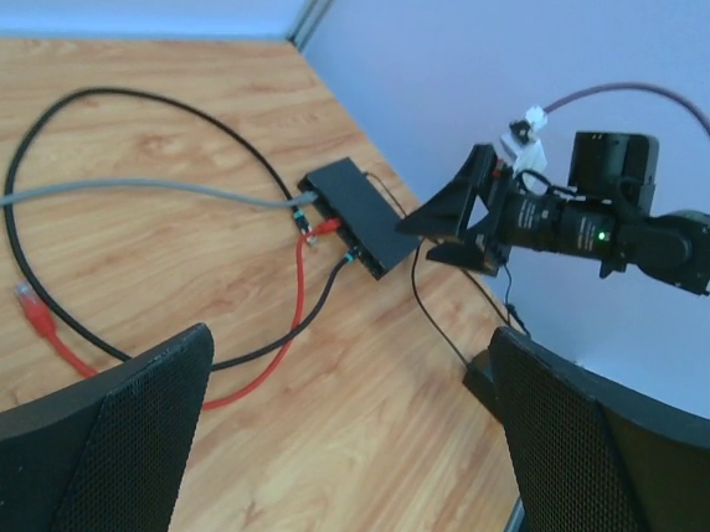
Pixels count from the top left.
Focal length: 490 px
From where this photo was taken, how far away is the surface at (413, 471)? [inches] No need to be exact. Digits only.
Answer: 19
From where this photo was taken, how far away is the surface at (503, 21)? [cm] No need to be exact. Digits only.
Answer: 67
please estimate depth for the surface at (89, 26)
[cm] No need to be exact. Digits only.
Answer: 54
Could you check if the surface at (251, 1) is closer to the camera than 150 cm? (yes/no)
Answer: yes
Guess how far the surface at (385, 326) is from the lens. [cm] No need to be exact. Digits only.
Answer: 57
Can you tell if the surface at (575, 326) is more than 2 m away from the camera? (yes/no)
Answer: no
